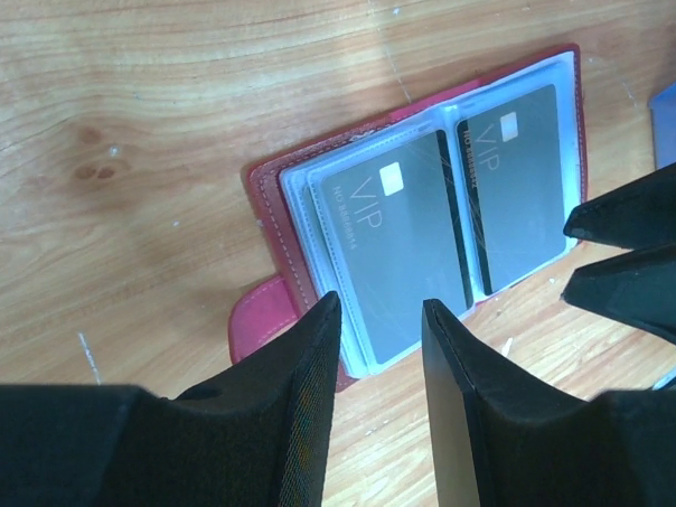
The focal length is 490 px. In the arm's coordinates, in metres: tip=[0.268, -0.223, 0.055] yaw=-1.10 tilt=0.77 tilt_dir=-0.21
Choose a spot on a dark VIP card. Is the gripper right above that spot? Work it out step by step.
Dark VIP card: at (508, 138)
Where the gripper would land: (332, 268)
Error right in the picture: about 0.080 m
Error up in the picture: about 0.045 m
Picture right, in the arm's axes = (cos(yaw), sin(yaw)) = (cos(-1.10), sin(-1.10)) = (0.454, -0.891)
Picture up, in the arm's axes = (-sin(yaw), cos(yaw)) = (0.891, 0.454)
Move = error right * picture right + error up * picture up = 0.080 * (0.454, -0.891) + 0.045 * (0.891, 0.454) = (0.076, -0.051) m
Goal = tip + move = (0.268, -0.223) + (0.076, -0.051) = (0.344, -0.274) m
Distance to move = sqrt(0.076^2 + (-0.051)^2) = 0.092 m
Lined up (within 0.02 m)? 0.092 >= 0.02, so no
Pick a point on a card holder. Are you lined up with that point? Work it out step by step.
Card holder: at (290, 181)
Where the gripper would land: (332, 268)
Error right in the picture: about -0.015 m
Error up in the picture: about 0.033 m
Picture right, in the arm's axes = (cos(yaw), sin(yaw)) = (cos(-1.10), sin(-1.10)) = (0.454, -0.891)
Picture up, in the arm's axes = (-sin(yaw), cos(yaw)) = (0.891, 0.454)
Move = error right * picture right + error up * picture up = -0.015 * (0.454, -0.891) + 0.033 * (0.891, 0.454) = (0.023, 0.028) m
Goal = tip + move = (0.268, -0.223) + (0.023, 0.028) = (0.291, -0.195) m
Distance to move = sqrt(0.023^2 + 0.028^2) = 0.036 m
Lined up (within 0.02 m)? 0.036 >= 0.02, so no
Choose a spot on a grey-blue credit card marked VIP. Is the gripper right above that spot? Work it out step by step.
Grey-blue credit card marked VIP: at (390, 205)
Where the gripper would land: (332, 268)
Error right in the picture: about 0.023 m
Error up in the picture: about 0.022 m
Picture right, in the arm's axes = (cos(yaw), sin(yaw)) = (cos(-1.10), sin(-1.10)) = (0.454, -0.891)
Picture up, in the arm's axes = (-sin(yaw), cos(yaw)) = (0.891, 0.454)
Move = error right * picture right + error up * picture up = 0.023 * (0.454, -0.891) + 0.022 * (0.891, 0.454) = (0.030, -0.011) m
Goal = tip + move = (0.268, -0.223) + (0.030, -0.011) = (0.298, -0.234) m
Distance to move = sqrt(0.030^2 + (-0.011)^2) = 0.032 m
Lined up (within 0.02 m)? 0.032 >= 0.02, so no
